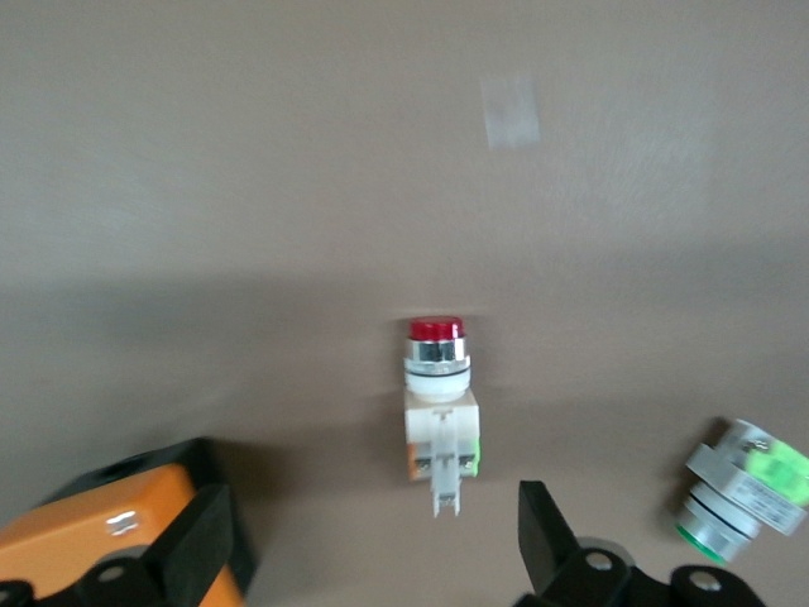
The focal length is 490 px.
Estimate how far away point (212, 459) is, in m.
0.237
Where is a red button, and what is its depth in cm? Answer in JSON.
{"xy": [427, 328], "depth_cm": 20.7}
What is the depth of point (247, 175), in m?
0.219
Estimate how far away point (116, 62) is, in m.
0.210
